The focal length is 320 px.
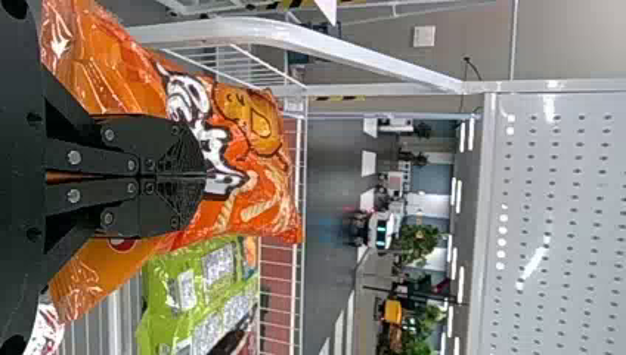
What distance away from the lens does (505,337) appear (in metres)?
0.43

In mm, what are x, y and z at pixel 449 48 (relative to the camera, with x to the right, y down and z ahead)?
(815, -765, 1899)

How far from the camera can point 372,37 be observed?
6.678ft

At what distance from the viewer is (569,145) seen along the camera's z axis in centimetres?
39.2

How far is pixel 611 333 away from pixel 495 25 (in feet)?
6.18

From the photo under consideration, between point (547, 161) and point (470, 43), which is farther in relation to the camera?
point (470, 43)

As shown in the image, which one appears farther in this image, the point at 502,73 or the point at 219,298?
the point at 502,73

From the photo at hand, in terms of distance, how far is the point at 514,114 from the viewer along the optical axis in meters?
0.41

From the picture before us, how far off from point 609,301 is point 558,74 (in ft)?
5.80

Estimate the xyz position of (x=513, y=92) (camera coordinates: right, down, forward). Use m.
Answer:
(0.256, -0.107, 0.406)

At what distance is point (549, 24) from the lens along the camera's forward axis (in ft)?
5.60

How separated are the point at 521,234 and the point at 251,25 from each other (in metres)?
0.41

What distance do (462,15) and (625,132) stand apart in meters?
1.80

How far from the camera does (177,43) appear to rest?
25.8cm

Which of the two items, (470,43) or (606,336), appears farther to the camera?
(470,43)

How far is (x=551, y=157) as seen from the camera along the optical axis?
39.9 centimetres

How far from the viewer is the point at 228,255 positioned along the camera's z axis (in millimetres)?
391

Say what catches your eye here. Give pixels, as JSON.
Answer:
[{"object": "orange bag", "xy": [247, 145]}]
